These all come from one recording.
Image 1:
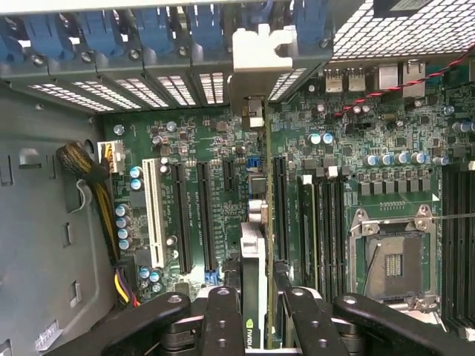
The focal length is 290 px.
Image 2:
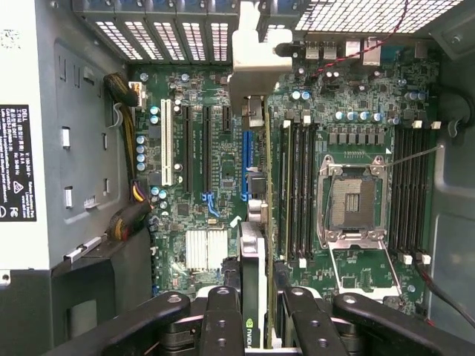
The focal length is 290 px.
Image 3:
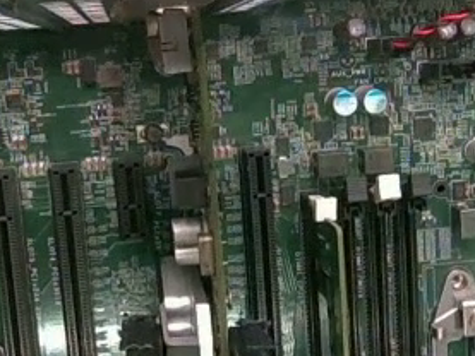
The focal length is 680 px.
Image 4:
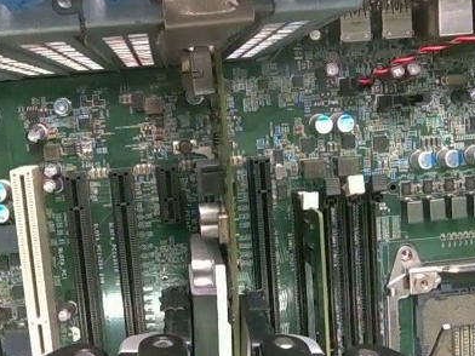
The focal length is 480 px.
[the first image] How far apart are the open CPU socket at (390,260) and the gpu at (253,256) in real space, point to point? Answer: Best guess: 173 mm.
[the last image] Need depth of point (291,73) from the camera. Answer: I'd say 216 mm.
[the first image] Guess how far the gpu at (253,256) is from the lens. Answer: About 135 mm from the camera.
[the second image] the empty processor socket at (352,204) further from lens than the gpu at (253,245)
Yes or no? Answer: Yes.
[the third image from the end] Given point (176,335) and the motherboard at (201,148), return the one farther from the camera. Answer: The motherboard at (201,148), it's more distant.
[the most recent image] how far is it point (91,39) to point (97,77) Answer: I'd say 96 mm.
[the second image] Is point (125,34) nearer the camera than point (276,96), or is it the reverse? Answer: The nearer one is point (125,34).
